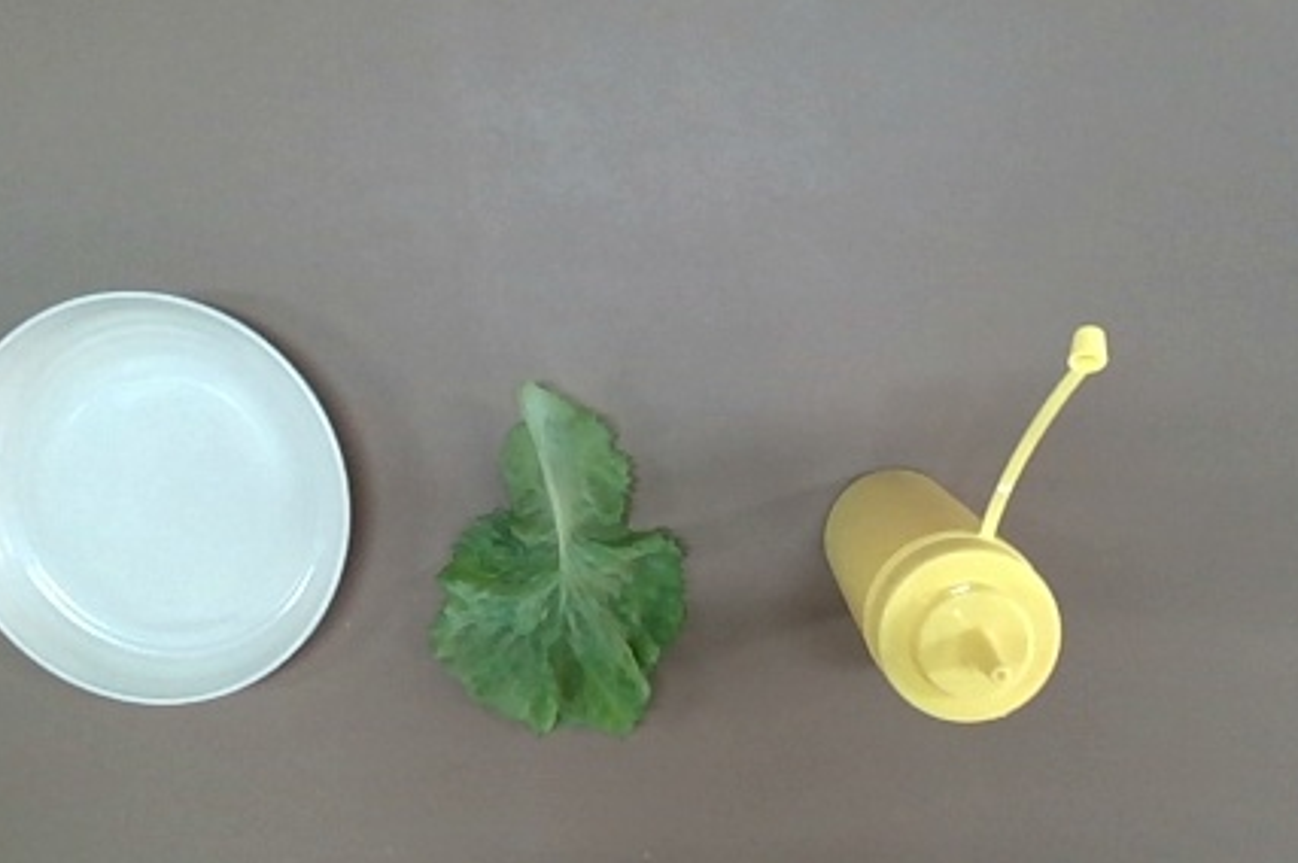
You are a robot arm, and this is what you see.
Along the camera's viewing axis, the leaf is 21.8 inches out.
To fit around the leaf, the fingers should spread 4.4 inches.
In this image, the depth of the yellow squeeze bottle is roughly 15.3 inches.
